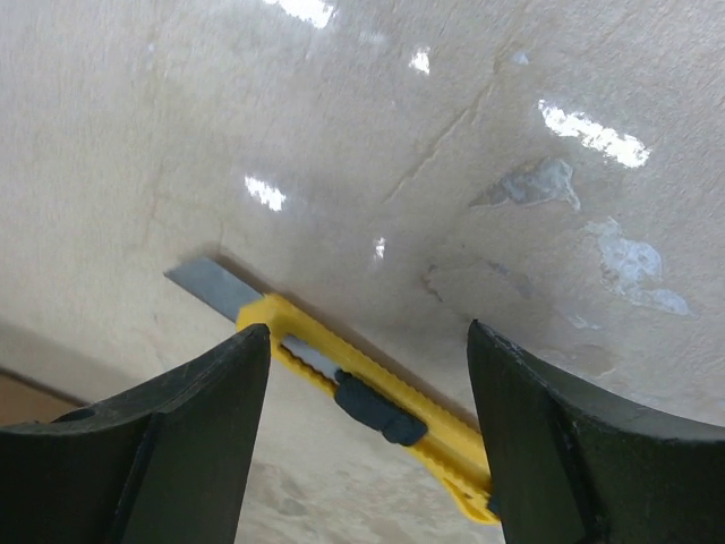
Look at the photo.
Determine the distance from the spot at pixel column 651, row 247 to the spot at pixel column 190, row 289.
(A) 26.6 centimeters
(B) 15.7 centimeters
B

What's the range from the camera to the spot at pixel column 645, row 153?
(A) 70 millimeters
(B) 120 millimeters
B

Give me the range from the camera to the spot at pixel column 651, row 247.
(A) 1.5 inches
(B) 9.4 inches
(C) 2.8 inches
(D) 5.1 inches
D

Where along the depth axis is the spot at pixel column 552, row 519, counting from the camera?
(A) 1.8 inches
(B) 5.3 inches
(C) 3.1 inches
C

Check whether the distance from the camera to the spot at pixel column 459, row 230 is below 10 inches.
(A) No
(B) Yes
B

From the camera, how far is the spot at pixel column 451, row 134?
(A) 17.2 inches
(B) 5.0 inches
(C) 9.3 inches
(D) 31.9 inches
B

